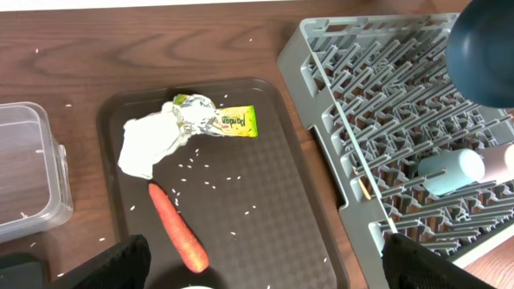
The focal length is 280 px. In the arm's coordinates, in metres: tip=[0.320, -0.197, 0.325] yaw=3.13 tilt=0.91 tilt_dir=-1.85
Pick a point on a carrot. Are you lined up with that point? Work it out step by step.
Carrot: at (189, 248)
Going straight down, the gripper lands at: (187, 264)
Error right in the image: about 0.002 m
Error up in the image: about 0.019 m
Image right, in the arm's axes = (cos(yaw), sin(yaw)) = (cos(3.13), sin(3.13)) = (-1.000, 0.012)
Image up, in the arm's axes = (-sin(yaw), cos(yaw)) = (-0.012, -1.000)
Move = error right * image right + error up * image up = 0.002 * (-1.000, 0.012) + 0.019 * (-0.012, -1.000) = (-0.002, -0.019) m
Goal = tip + move = (0.320, -0.197) + (-0.002, -0.019) = (0.318, -0.216) m
Length of the move = sqrt((-0.002)^2 + (-0.019)^2) = 0.019 m
Lined up (within 0.02 m)? 0.019 < 0.02, so yes
